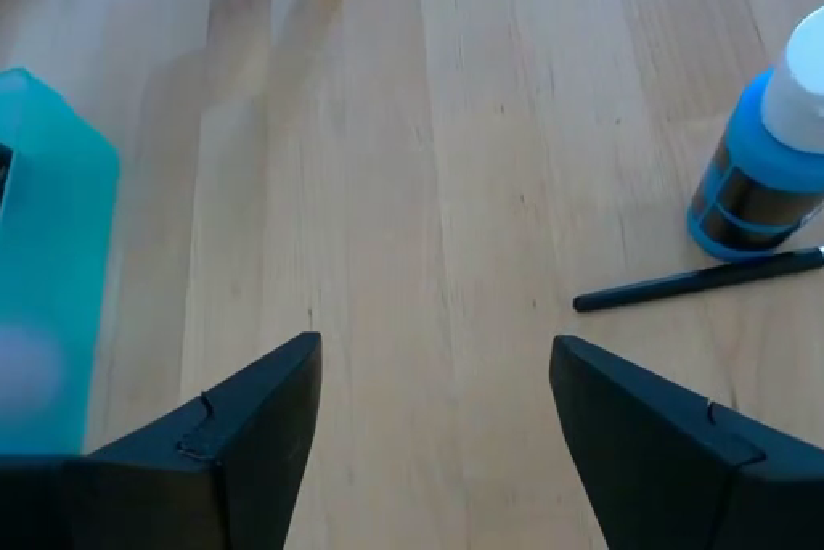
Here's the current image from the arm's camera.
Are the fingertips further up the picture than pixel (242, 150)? no
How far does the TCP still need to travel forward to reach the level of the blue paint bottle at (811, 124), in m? 0.023
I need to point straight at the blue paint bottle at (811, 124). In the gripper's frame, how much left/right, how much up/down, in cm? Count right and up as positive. (+8.5, +4.6)
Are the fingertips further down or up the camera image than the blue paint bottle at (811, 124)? down
